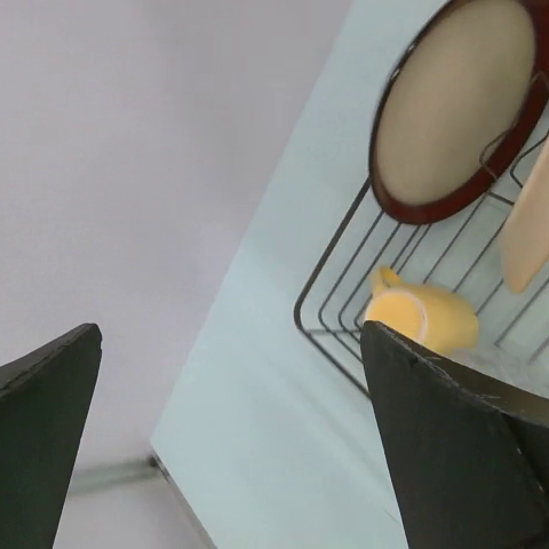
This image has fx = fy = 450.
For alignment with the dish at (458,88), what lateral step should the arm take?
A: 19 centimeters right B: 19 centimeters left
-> A: 19 centimeters right
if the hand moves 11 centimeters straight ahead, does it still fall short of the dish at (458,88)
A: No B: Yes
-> B: Yes
